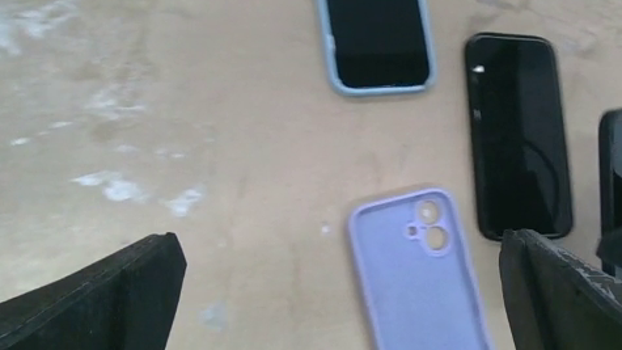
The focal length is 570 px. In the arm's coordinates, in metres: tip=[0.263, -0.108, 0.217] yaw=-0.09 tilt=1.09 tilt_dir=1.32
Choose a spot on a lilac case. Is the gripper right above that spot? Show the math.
Lilac case: at (424, 317)
Going straight down, the gripper lands at: (253, 265)
Offset right in the picture: about 0.112 m
Offset up in the picture: about -0.032 m
Picture right, in the arm's axes = (cos(yaw), sin(yaw)) = (cos(-0.09), sin(-0.09)) = (0.996, -0.090)
Picture up, in the arm's axes = (-sin(yaw), cos(yaw)) = (0.090, 0.996)
Move = offset right * picture right + offset up * picture up = 0.112 * (0.996, -0.090) + (-0.032) * (0.090, 0.996) = (0.109, -0.042) m
New position = tip + move = (0.263, -0.108) + (0.109, -0.042) = (0.372, -0.150) m
Distance to move = sqrt(0.109^2 + (-0.042)^2) = 0.117 m
Lined up (within 0.02 m)? 0.117 >= 0.02, so no
